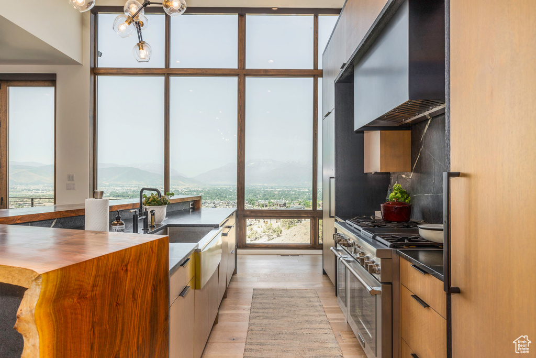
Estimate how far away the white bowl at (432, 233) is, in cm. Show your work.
Edge pixels: (418, 232), (443, 232)
True size: about 12.8 cm
Apparent size = 443 - 418 = 25 px
Focal length: about 280 px
Distance = focal length * true size / apparent size = 280 * 12.8 / 25 = 143.4 cm
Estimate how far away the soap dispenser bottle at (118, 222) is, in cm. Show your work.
Edge pixels: (118, 210), (117, 232)
True size: about 12.4 cm
Apparent size = sqrt((118 - 117)^2 + (232 - 210)^2) = 22 px
Distance = focal length * true size / apparent size = 280 * 12.4 / 22 = 157.8 cm
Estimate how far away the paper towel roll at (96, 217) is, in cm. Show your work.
Edge pixels: (96, 198), (96, 230)
True size: about 16.1 cm
Apparent size = 230 - 198 = 32 px
Distance = focal length * true size / apparent size = 280 * 16.1 / 32 = 140.9 cm
